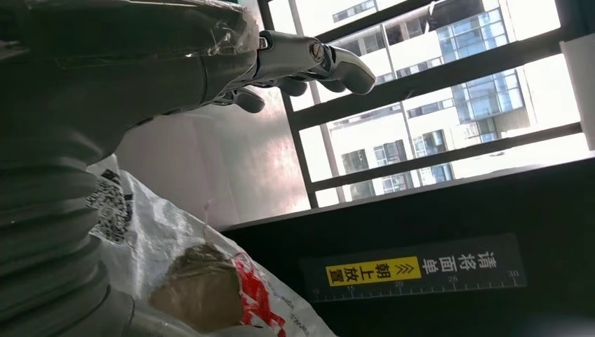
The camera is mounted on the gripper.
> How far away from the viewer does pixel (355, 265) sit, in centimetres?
I'd estimate 28.7 cm.
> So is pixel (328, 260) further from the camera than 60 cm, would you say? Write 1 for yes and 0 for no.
0
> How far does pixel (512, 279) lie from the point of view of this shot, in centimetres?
Looks like 24.3 cm.
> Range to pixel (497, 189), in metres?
0.244 m from the camera.
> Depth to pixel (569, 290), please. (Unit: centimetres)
Estimated at 23.0 cm.
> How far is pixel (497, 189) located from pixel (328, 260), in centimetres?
Roughly 16.0 cm.
